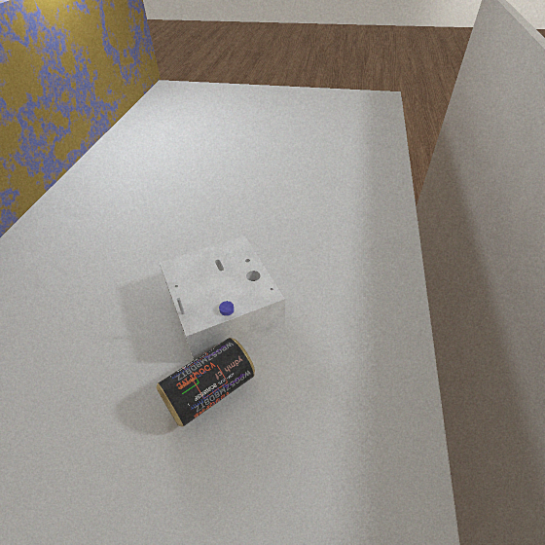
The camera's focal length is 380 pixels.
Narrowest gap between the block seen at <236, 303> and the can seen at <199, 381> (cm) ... 0.7
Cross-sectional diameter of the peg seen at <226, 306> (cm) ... 2.1
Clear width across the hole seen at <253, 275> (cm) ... 2.3
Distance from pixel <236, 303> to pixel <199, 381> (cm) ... 12.7
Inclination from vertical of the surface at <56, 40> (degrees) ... 0
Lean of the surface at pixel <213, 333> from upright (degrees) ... 0
